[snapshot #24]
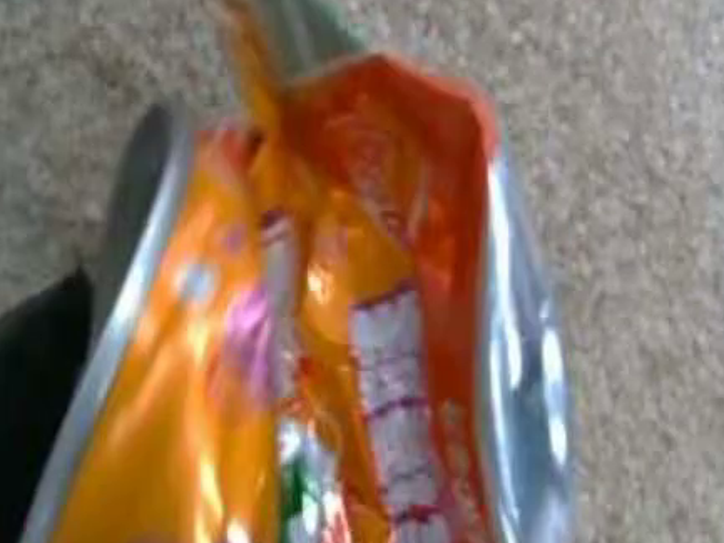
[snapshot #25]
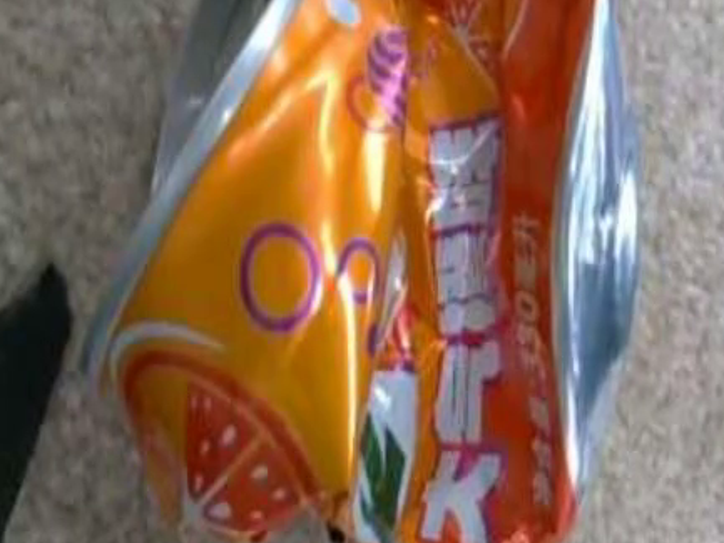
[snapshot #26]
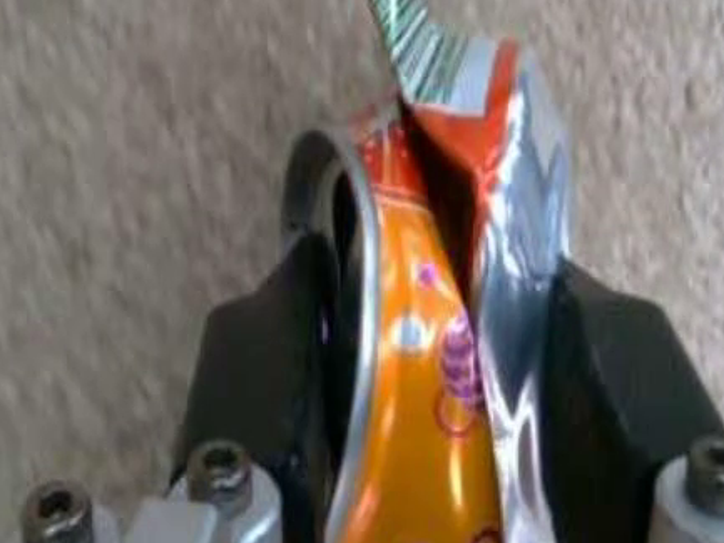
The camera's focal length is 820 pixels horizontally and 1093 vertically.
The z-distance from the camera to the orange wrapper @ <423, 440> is 4.4 inches.
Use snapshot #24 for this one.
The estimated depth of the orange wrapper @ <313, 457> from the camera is 3.9 inches.
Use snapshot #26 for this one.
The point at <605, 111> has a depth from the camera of 7.9 inches.
